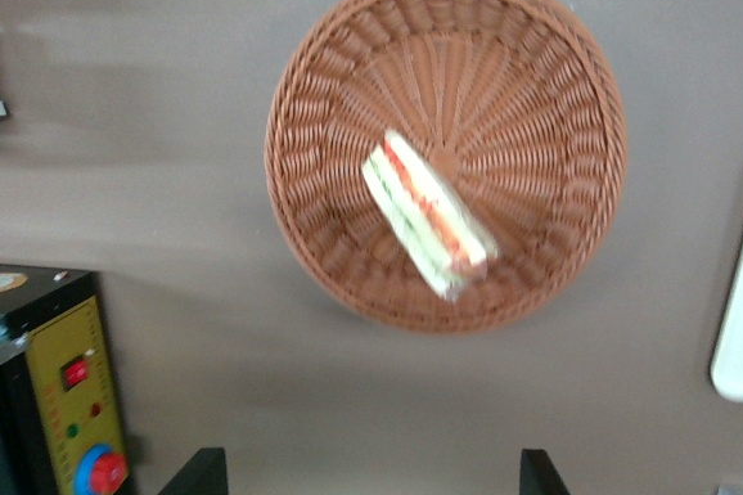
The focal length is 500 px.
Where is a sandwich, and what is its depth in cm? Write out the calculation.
Pixel: (424, 215)
Opposite edges: (396, 236), (452, 189)
Span in the image = √((452 - 396)² + (236 - 189)²) = 73 px
True span ≈ 5.7 cm
Distance = focal length · true span / span in the image = 500 · 5.7 / 73 = 39.0 cm
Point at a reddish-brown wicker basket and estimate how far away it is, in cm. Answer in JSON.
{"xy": [323, 225], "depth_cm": 46.0}
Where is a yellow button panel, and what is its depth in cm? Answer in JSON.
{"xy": [66, 404], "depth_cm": 47.3}
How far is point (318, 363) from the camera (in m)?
0.542
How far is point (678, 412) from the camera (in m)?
0.543
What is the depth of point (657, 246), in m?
0.478
